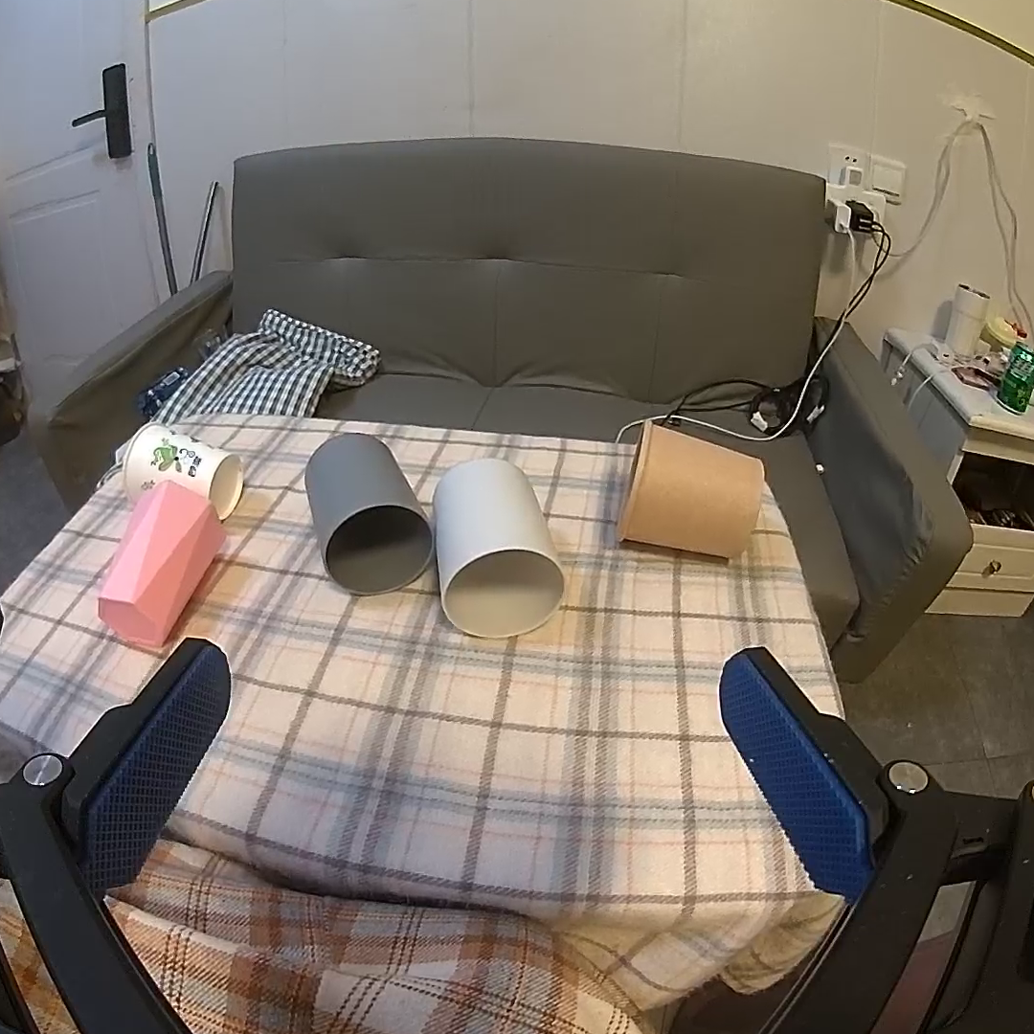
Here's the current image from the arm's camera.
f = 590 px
What's the grasp width for the grey cup seen at (342,495)? -> Around 6.3cm
What length does the grey cup seen at (342,495) have? -> Around 10.8cm
Tell me how far into the scene the white cup seen at (161,452) sits, measured from the camera. -> Around 39.6cm
